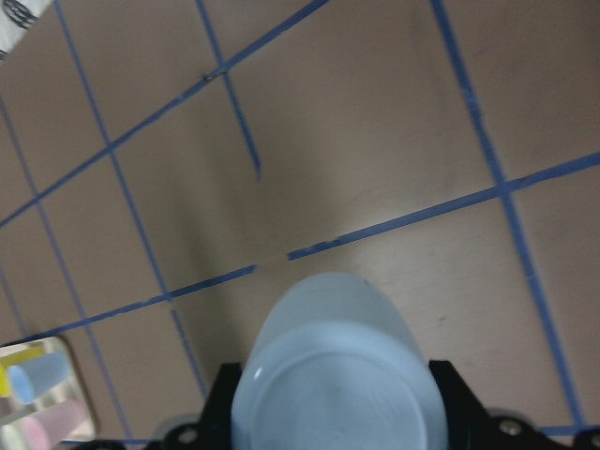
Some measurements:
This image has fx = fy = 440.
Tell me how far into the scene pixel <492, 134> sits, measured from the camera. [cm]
38.5 cm.

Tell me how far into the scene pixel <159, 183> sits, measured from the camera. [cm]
58.3 cm.

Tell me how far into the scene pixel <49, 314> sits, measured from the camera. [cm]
77.5 cm.

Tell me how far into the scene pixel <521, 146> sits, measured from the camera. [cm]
37.6 cm.

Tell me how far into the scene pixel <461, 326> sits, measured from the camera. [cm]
43.6 cm.

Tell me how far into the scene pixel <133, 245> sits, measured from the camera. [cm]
63.3 cm.

